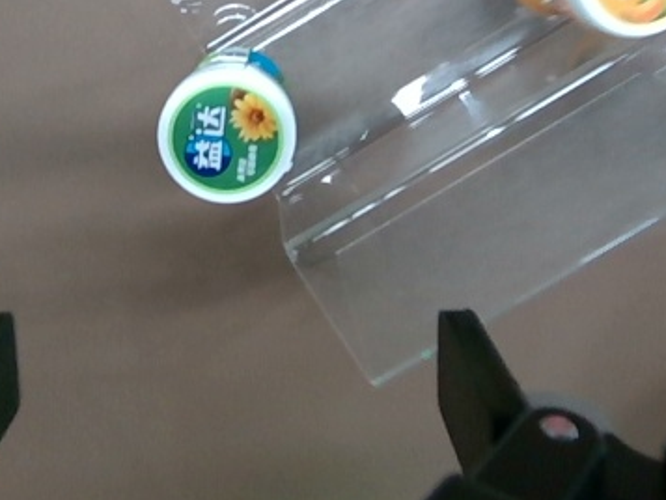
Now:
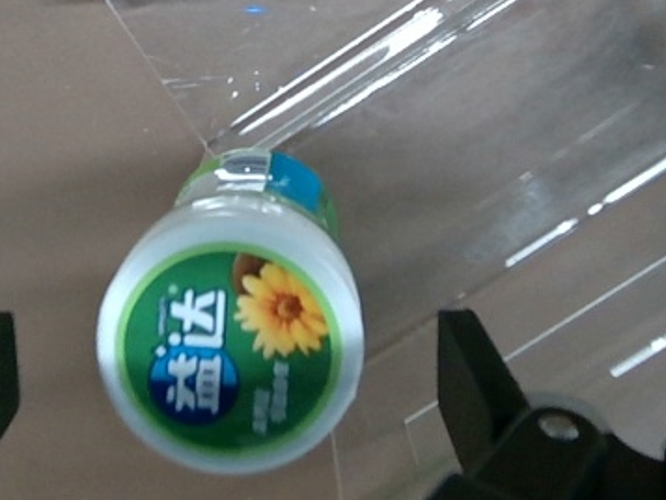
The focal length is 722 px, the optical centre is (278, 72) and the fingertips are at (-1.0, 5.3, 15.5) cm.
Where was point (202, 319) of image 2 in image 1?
[213, 121]
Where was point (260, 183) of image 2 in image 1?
[243, 60]
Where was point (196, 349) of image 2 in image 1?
[209, 137]
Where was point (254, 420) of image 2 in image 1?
[238, 174]
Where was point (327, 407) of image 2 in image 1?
[275, 169]
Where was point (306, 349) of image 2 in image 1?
[266, 138]
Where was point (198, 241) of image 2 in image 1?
[212, 82]
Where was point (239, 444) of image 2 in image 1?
[230, 187]
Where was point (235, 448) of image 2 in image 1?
[228, 189]
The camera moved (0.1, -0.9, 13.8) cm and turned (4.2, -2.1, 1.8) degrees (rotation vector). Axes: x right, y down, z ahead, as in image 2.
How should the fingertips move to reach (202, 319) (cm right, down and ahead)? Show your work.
Same point in image 1: (213, 121)
Lens distortion: small
Corrected for the turn = (213, 121) rotated by (-4.2, 2.1, -1.8) degrees = (242, 176)
Disparity in y = 176 - 319 = -143 px
Pixels from centre = 176 - 72 = 104 px
Depth = (focal length * move down - pixels from centre * move ahead) / disparity = (722 * (-0.9) - 104 * 13.8) / (-143) = (-649.8 - 1435.2) / (-143) = -2085 / (-143) = 14.6 cm
Right of the camera = (x - centre x) * depth / focal length = (202 - 278) * 14.6 / 722 = -1.5 cm
Down from the camera = (y - centre y) * depth / focal length = (319 - 72) * 14.6 / 722 = 5.0 cm
Offset = (right, down, depth) - fingertips = (-1.5, 5.0, 14.6) - (-1.0, 5.3, 15.5) = (-0.5, -0.3, -0.9) cm
Between the fingers? yes
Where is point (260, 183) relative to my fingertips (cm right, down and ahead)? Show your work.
Same point in image 1: (243, 60)
Lens distortion: small
Corrected for the turn = (243, 60) rotated by (-4.2, 2.1, -1.8) degrees = (270, 114)
Disparity in y = 114 - 183 = -69 px
Pixels from centre = 114 - 72 = 42 px
Depth = (focal length * move down - pixels from centre * move ahead) / disparity = (722 * (-0.9) - 42 * 13.8) / (-69) = (-649.8 - 579.6) / (-69) = -1229.4 / (-69) = 17.8 cm
Right of the camera = (x - centre x) * depth / focal length = (260 - 278) * 17.8 / 722 = -0.4 cm
Down from the camera = (y - centre y) * depth / focal length = (183 - 72) * 17.8 / 722 = 2.7 cm
Offset = (right, down, depth) - fingertips = (-0.4, 2.7, 17.8) - (-1.0, 5.3, 15.5) = (0.6, -2.6, 2.3) cm
Between the fingers? no
